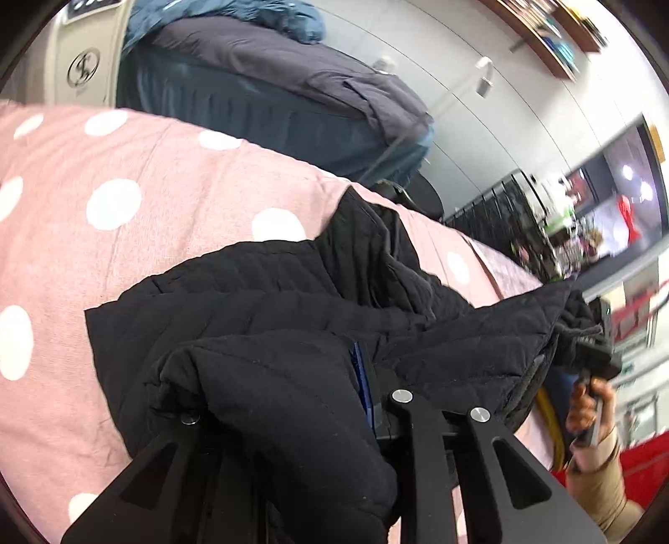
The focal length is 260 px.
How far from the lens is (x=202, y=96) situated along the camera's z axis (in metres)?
0.656

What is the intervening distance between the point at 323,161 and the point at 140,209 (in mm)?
665

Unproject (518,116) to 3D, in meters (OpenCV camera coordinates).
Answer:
(0.957, -0.847, 0.869)

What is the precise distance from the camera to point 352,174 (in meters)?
0.806

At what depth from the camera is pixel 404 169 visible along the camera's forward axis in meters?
0.834

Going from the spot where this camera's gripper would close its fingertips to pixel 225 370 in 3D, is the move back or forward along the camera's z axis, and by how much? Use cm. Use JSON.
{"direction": "back", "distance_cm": 5.8}

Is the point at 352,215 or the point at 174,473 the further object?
the point at 352,215

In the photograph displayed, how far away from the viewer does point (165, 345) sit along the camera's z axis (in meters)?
0.140

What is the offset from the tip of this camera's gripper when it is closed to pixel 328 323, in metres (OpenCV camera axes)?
(-0.004, 0.000, 0.081)

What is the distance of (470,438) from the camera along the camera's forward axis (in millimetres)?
60

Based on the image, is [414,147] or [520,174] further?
[520,174]

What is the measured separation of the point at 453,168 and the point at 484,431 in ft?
4.977

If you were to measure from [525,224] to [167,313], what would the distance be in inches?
44.80

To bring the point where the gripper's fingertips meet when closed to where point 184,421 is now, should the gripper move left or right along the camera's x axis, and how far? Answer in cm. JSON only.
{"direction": "left", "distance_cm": 4.9}

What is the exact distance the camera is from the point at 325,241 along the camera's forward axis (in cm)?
28.6

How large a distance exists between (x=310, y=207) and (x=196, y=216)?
14.6 centimetres

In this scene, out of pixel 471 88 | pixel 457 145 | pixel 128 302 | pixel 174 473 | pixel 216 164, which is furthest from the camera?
pixel 457 145

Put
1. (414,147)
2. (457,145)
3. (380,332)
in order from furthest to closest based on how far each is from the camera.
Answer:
(457,145), (414,147), (380,332)

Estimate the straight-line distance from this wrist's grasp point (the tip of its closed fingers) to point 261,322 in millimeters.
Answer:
86

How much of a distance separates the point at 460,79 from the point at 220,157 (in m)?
1.293

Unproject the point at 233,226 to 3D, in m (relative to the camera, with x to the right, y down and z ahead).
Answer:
(-0.104, -0.056, 0.251)

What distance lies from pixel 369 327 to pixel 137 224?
0.246 meters

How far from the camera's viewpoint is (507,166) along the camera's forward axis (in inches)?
43.17

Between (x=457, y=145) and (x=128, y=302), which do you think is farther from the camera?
(x=457, y=145)

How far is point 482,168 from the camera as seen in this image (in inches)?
46.32

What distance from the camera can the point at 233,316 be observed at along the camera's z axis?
185mm

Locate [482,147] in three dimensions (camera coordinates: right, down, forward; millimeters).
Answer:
(809, -720, 1095)
